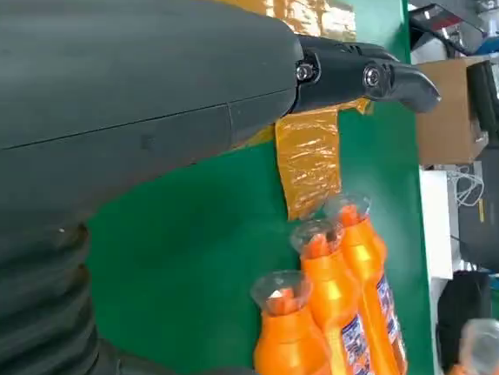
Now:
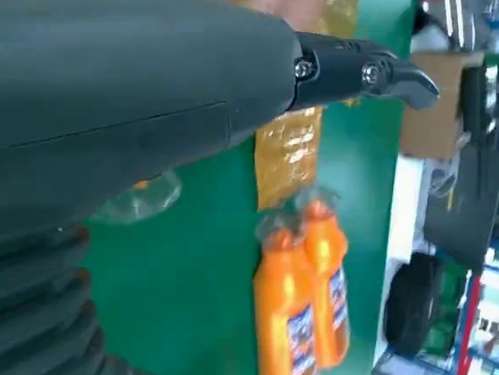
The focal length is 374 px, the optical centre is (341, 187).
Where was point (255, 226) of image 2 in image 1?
[289, 237]
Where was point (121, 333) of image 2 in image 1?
[166, 352]
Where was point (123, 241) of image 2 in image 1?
[160, 249]
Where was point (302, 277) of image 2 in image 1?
[346, 284]
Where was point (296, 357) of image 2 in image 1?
[355, 371]
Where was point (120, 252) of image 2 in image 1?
[157, 261]
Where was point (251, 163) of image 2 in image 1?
[276, 175]
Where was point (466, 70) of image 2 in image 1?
[470, 67]
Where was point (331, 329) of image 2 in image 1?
[387, 342]
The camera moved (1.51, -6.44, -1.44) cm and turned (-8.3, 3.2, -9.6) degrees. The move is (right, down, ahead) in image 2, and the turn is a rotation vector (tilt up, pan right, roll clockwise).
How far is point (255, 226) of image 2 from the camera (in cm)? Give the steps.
Match in image 1: (289, 237)
Lens distortion: small
With the camera's turn undone = (289, 237) rotated by (8.3, -3.2, 9.6) degrees = (265, 172)
Parallax in y = 172 - 226 = -54 px
Pixels from centre = 172 - 187 = -15 px
Depth = (focal length * move down - pixels from centre * move ahead) / parallax = (374 * (-6.44) - (-15) * (-1.44)) / (-54) = (-2408.56 - 21.6) / (-54) = -2430.16 / (-54) = 45.0 cm
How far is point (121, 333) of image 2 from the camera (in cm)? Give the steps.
Match in image 1: (166, 352)
Lens distortion: small
With the camera's turn undone = (166, 352) rotated by (8.3, -3.2, 9.6) degrees = (128, 263)
Parallax in y = 263 - 333 = -70 px
Pixels from centre = 263 - 187 = 76 px
Depth = (focal length * move down - pixels from centre * move ahead) / parallax = (374 * (-6.44) - 76 * (-1.44)) / (-70) = (-2408.56 - (-109.44)) / (-70) = -2299.12 / (-70) = 32.8 cm
